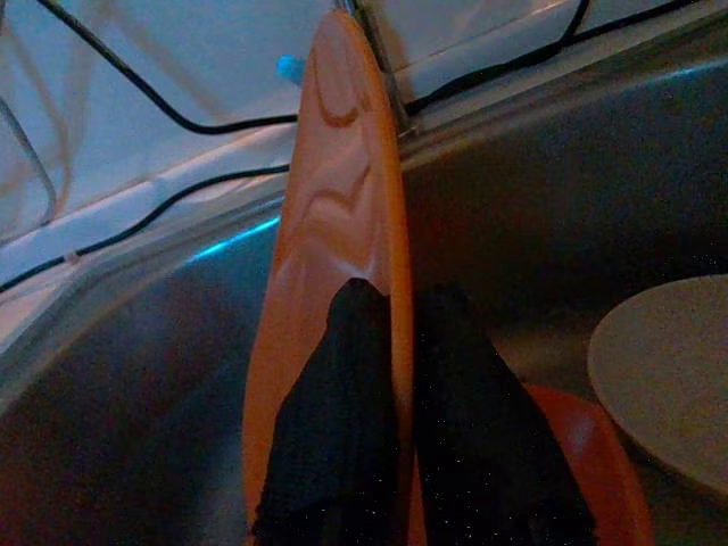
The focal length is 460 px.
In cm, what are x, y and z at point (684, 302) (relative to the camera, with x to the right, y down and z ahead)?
(20.8, 2.2, 29.1)

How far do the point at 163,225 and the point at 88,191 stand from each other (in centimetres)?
8.3

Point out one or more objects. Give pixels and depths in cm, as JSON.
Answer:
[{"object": "orange plate", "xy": [342, 171], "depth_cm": 13.7}, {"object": "pale speckled plate", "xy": [671, 377], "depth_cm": 27.3}]

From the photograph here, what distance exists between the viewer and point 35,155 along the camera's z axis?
0.38 m

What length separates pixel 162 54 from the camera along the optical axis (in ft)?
1.12

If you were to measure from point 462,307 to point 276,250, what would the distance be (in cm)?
16.0

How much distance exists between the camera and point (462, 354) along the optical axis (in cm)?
6.8

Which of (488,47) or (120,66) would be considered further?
(488,47)

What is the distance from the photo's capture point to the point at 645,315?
0.29 meters

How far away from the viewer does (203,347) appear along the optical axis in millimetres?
319

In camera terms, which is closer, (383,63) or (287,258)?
(287,258)

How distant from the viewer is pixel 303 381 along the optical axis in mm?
69

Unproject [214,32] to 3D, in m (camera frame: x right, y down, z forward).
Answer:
(-0.112, -0.177, 0.338)

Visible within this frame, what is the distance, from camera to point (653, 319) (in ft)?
0.96

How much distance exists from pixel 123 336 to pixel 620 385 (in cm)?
31.5

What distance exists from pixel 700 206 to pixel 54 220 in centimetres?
50.5

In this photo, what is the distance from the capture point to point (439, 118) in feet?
1.06

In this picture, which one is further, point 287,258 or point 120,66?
point 120,66
